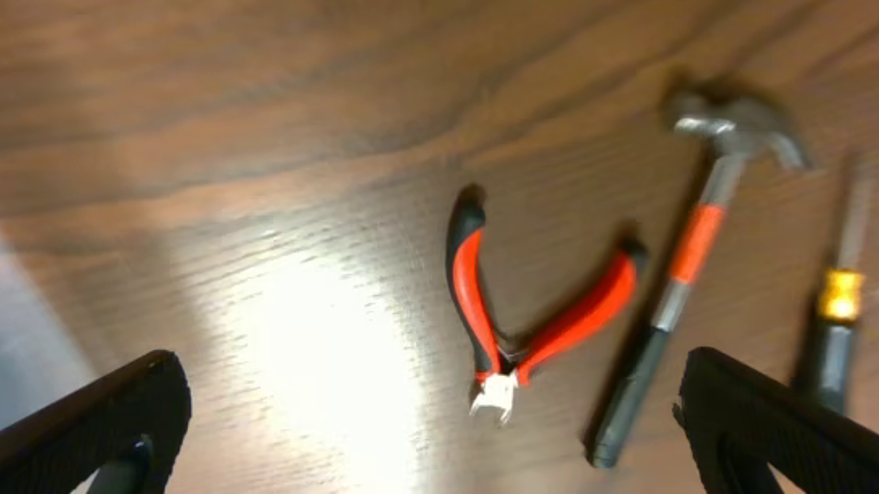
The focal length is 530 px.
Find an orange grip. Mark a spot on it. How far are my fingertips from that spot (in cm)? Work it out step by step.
Where the fingertips would meet: at (423, 393), depth: about 9.5 cm
Orange grip: at (708, 217), depth: about 21.5 cm
Forward = object depth - fingertip depth = 21.5 - 9.5 = 12.0 cm
Right of the fingertips: about 11.7 cm
Down from the fingertips: about -2.8 cm
Straight-line distance = sqrt(forward^2 + right^2 + down^2) = sqrt(12.0^2 + 11.7^2 + (-2.8)^2) = 17.0 cm
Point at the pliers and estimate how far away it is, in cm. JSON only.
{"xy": [502, 374], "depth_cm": 23.3}
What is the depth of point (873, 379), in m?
0.265
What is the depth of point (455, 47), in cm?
19.4
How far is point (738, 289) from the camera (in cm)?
24.0
